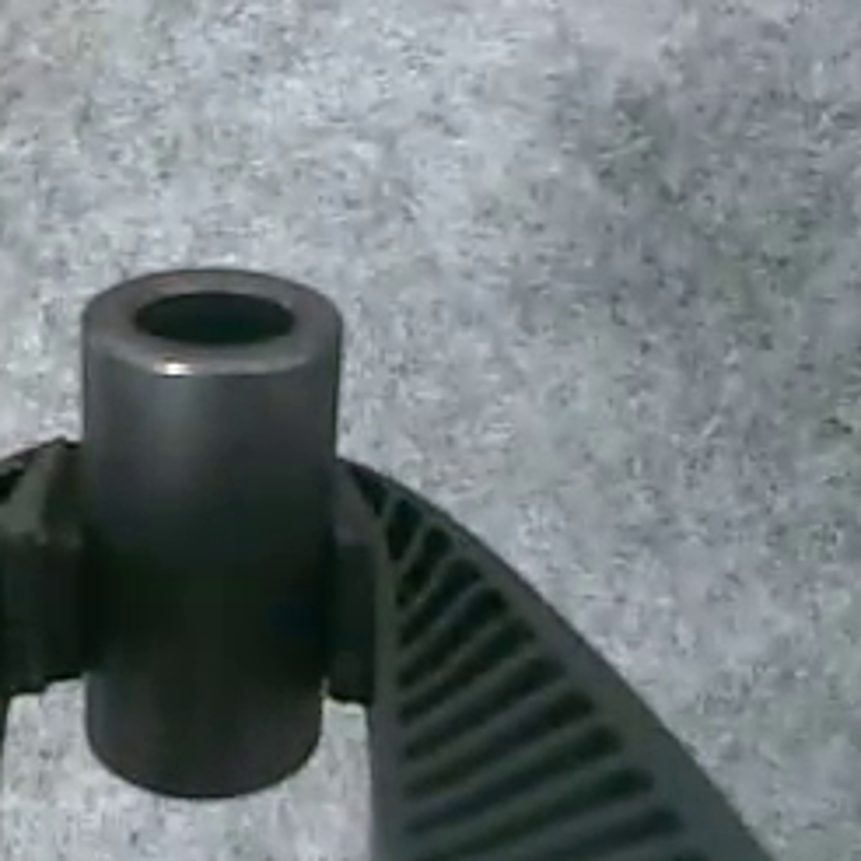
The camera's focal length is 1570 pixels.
Edge to edge, how wide is the black sleeve? Answer in centimetres.
1.8
What's the end-to-end length of the black sleeve? Answer in centimetres.
4.0
Camera-to-black sleeve range? Answer in centimetres.
11.0
